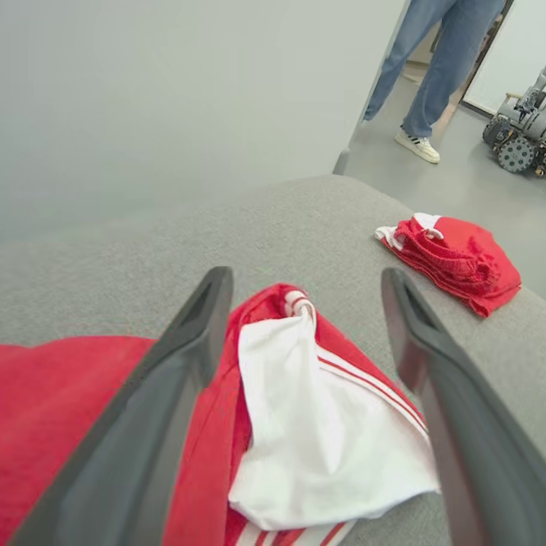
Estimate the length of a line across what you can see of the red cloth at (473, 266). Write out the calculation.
Actual size ~ 16.3 cm
Endpoints: (409, 220), (514, 295)
Size in pixels = sqrt((514 - 409)**2 + (295 - 220)**2) = 129 px
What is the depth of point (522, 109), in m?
2.610
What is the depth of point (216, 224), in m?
0.406
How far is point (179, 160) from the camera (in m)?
0.704
